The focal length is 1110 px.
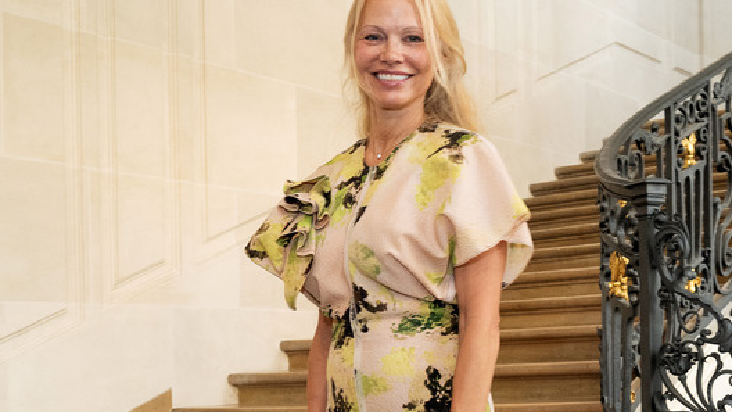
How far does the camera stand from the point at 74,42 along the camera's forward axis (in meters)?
5.20

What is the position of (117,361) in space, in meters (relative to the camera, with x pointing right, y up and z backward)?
(-1.17, -0.73, -5.23)

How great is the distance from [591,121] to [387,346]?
731 centimetres

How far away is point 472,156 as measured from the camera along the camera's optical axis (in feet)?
5.81

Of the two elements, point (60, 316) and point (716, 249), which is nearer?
point (716, 249)

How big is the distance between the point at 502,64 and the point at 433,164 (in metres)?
6.43

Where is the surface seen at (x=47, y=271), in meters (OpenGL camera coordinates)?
(-1.43, -0.29, -4.98)

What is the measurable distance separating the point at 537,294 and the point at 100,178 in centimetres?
228

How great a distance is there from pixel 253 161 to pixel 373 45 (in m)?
4.20

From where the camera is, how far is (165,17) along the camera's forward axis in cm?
565

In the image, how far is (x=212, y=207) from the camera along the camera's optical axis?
5765mm

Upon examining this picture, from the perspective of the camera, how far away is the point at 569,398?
4.47m

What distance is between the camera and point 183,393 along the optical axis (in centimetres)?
553

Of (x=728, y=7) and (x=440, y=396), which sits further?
(x=728, y=7)

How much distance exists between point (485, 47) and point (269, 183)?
252cm

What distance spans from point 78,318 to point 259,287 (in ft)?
3.90

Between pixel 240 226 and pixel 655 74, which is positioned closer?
pixel 240 226

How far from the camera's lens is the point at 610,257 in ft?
12.3

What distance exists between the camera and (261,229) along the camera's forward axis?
205cm

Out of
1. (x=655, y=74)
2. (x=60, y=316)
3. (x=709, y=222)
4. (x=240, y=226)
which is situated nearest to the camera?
(x=709, y=222)

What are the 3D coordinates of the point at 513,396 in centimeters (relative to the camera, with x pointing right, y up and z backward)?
(61, -78, -460)

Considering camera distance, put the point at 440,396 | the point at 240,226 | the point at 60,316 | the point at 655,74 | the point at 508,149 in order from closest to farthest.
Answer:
the point at 440,396
the point at 60,316
the point at 240,226
the point at 508,149
the point at 655,74

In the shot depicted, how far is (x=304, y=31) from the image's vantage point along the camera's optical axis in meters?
6.35
